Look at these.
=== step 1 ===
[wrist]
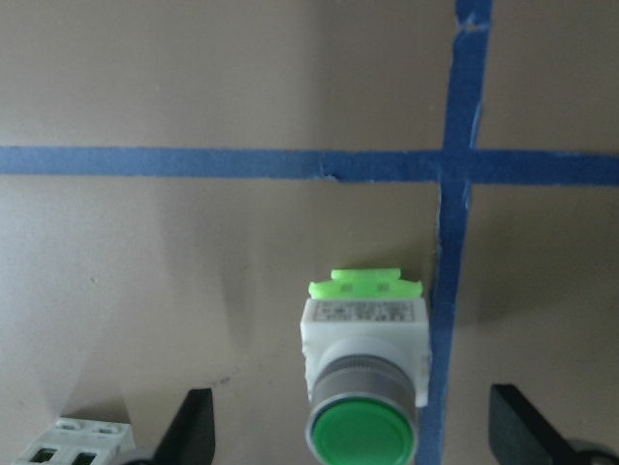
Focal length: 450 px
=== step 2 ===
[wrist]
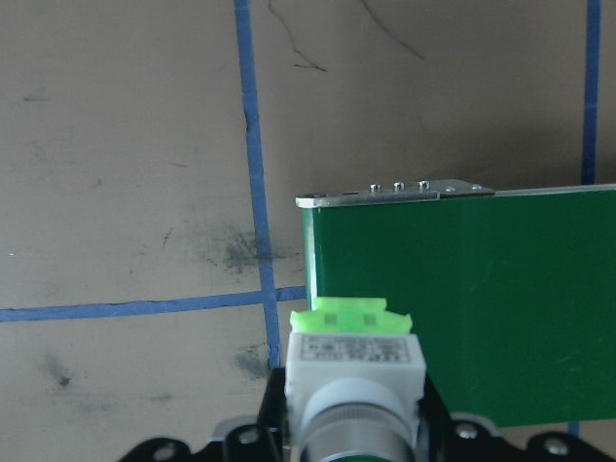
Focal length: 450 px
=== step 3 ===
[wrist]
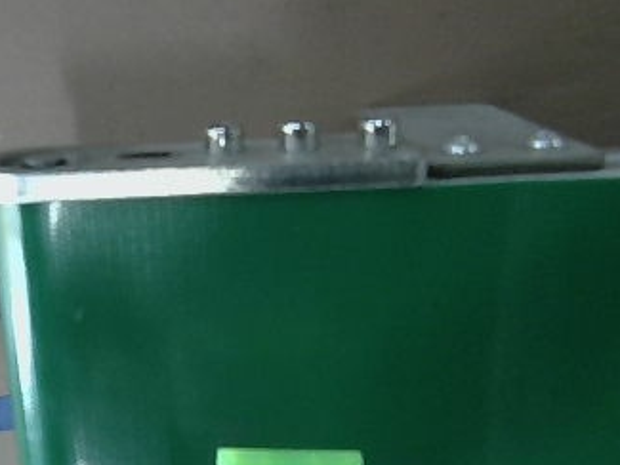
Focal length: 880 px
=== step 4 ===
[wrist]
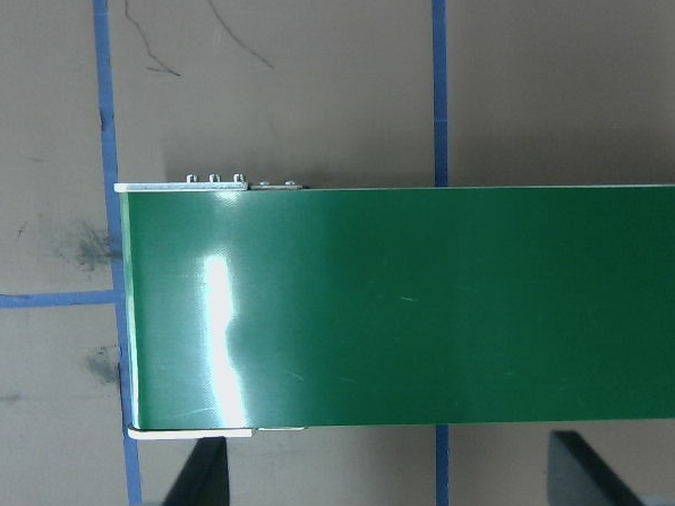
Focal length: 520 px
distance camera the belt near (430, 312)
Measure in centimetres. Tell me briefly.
33.1 centimeters or so.
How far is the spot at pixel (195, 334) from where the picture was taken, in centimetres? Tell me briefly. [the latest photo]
The camera is 33.0 centimeters from the spot at pixel (195, 334).
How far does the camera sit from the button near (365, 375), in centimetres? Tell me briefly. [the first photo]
The depth is 11.0 centimeters.
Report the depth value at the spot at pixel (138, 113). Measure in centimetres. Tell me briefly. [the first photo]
Roughly 14.7 centimeters from the viewpoint.
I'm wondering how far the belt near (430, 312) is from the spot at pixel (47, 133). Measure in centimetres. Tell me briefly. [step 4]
About 30.3 centimeters.
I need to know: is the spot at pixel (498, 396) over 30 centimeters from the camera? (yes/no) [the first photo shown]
no
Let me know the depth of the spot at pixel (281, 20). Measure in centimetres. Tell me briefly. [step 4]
Around 37.8 centimeters.
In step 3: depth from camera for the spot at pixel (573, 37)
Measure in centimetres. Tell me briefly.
23.2 centimeters.
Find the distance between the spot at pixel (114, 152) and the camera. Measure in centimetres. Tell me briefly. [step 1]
Somewhere near 15.3 centimeters.
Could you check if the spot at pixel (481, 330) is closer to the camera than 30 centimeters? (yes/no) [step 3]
yes
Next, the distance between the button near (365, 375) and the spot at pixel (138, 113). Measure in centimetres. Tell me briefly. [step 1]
~10.7 centimeters
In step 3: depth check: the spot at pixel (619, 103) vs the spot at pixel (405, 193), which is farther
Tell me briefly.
That would be the spot at pixel (619, 103).
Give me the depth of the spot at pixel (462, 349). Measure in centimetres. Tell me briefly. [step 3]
Looks like 17.4 centimeters.
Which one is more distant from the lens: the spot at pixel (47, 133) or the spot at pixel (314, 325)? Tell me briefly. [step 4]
Probably the spot at pixel (47, 133).
